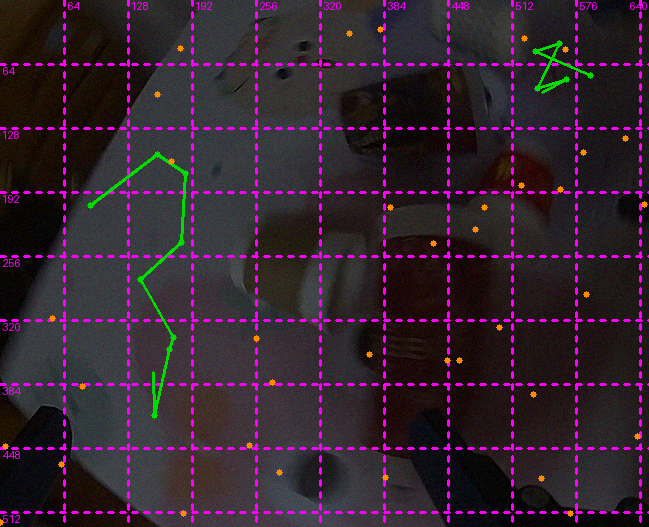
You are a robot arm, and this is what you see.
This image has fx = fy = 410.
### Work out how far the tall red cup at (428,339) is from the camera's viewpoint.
23.8 centimeters

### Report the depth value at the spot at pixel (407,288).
24.8 centimeters

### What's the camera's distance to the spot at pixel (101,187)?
43.7 centimeters

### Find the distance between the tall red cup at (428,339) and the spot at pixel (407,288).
3.3 centimeters

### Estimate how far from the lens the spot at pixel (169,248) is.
39.2 centimeters

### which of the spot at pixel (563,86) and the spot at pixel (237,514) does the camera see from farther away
the spot at pixel (563,86)

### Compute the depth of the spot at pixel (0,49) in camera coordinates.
54.1 centimeters

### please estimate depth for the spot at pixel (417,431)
11.4 centimeters

